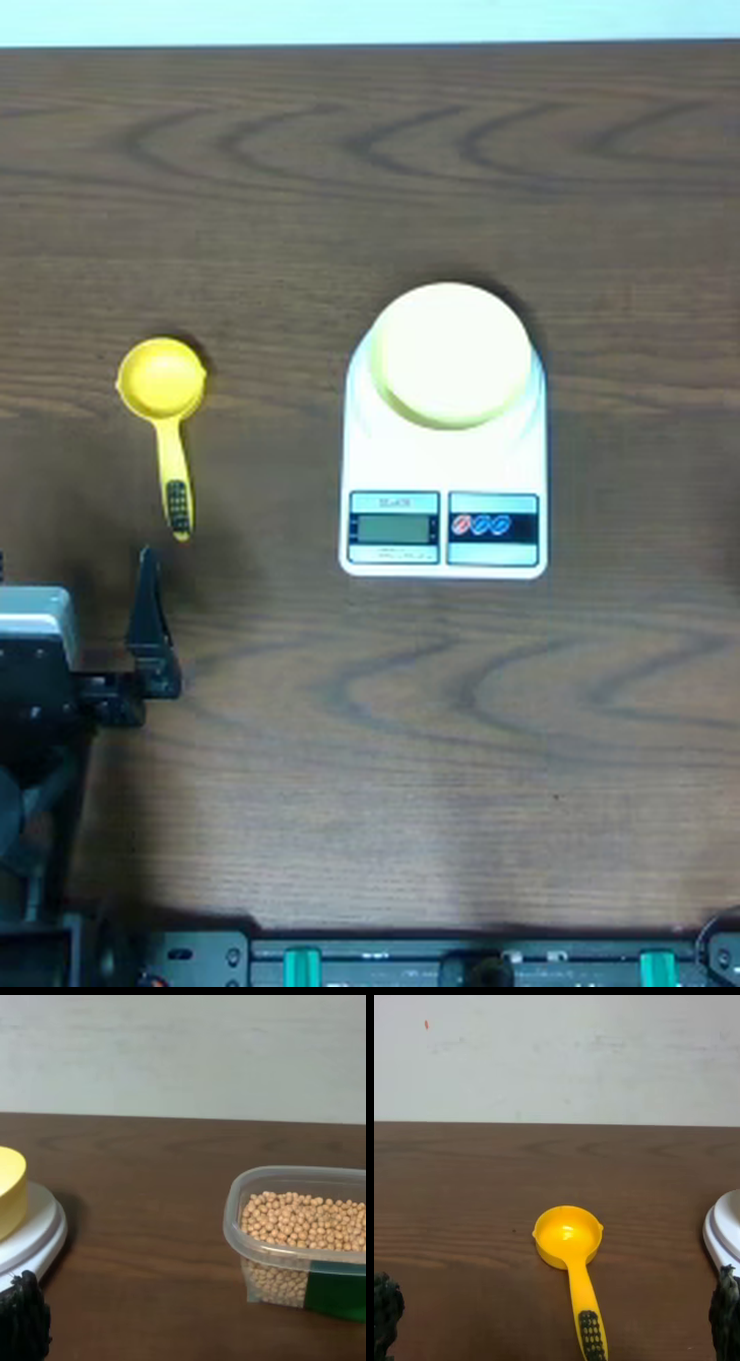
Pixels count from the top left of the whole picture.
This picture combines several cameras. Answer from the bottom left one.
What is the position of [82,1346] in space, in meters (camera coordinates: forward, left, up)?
(0.289, 0.073, -0.125)

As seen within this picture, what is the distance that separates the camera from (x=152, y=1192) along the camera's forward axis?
1.492 ft

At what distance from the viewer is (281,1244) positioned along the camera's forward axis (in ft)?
0.885

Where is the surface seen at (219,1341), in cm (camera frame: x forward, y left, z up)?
(27.7, -2.8, -12.1)

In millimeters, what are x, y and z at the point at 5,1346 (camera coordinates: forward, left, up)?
(82, 36, -35)

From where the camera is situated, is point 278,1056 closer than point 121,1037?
Yes

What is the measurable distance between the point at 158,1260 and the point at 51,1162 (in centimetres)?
26.4

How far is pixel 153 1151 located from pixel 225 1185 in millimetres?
138

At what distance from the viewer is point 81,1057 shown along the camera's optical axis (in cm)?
60.6

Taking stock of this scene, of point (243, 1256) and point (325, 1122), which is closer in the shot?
point (243, 1256)

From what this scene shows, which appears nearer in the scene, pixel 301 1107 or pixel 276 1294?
pixel 276 1294

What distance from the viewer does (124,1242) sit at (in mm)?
383

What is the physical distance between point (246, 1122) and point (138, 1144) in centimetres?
17.6

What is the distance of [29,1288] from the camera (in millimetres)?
94

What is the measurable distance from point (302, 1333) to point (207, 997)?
442 millimetres

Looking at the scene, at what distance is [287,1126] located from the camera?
1.898 feet

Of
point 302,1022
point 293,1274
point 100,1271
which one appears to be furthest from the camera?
point 302,1022

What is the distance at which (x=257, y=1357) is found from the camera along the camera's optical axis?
0.859 ft

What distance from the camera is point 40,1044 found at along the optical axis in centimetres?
61.0

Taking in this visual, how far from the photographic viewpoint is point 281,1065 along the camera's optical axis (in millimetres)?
545

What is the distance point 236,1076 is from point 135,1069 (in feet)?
0.511

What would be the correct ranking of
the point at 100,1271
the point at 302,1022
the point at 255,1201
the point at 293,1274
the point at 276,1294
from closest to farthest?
the point at 293,1274, the point at 276,1294, the point at 255,1201, the point at 100,1271, the point at 302,1022

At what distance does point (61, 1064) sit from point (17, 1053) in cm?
7.2
